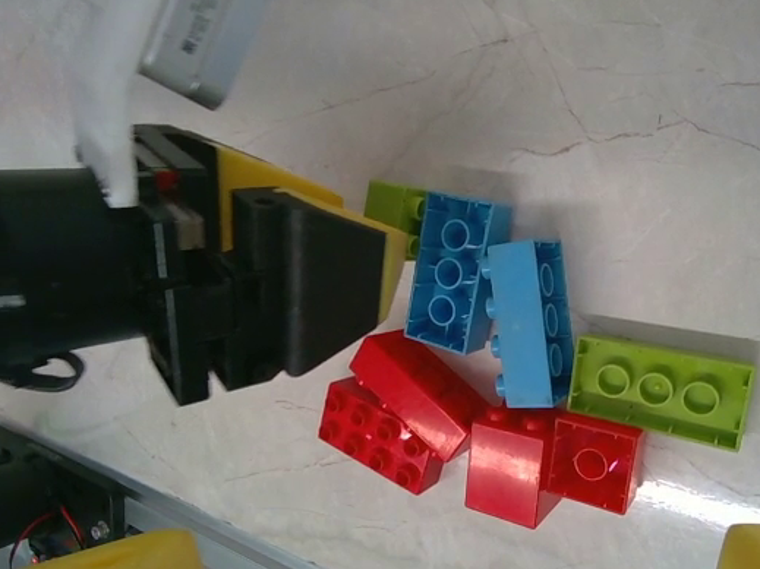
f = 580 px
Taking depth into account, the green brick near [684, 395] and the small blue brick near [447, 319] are 4 in apart.
